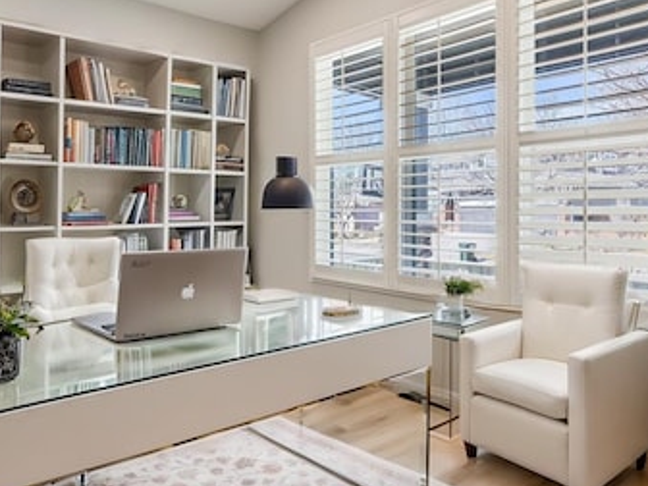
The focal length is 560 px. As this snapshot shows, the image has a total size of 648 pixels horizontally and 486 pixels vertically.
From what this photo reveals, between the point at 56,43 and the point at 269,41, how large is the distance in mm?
1770

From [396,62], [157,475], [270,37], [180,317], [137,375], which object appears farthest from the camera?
[270,37]

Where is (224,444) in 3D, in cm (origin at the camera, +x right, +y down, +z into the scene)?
(-50, 98, 279)

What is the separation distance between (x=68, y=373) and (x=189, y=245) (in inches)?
101

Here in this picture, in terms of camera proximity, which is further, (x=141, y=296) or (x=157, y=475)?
(x=157, y=475)

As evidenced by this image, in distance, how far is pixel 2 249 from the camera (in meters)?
3.15

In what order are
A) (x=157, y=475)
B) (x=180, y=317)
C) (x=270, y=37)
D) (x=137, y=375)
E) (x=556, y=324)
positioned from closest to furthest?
(x=137, y=375) → (x=180, y=317) → (x=157, y=475) → (x=556, y=324) → (x=270, y=37)

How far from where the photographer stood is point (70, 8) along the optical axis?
3.31 m

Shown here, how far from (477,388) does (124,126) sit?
267 cm

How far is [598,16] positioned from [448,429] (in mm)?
2199

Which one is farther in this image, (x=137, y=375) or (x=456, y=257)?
(x=456, y=257)

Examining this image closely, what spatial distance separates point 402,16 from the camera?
11.6 feet

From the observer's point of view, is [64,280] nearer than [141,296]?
No

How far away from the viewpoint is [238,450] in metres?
2.74

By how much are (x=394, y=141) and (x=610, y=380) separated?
5.93 ft

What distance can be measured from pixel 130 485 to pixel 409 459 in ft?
4.19

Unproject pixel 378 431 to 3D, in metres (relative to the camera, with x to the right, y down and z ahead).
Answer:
(0.26, 0.98, 3.09)

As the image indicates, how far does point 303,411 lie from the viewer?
327 cm

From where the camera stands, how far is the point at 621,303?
275cm

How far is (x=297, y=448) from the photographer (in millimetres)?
2793

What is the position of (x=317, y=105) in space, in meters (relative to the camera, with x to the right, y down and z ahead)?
(-0.07, -1.01, 4.04)

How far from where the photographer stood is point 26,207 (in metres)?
3.17

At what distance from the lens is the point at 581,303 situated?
2851 millimetres
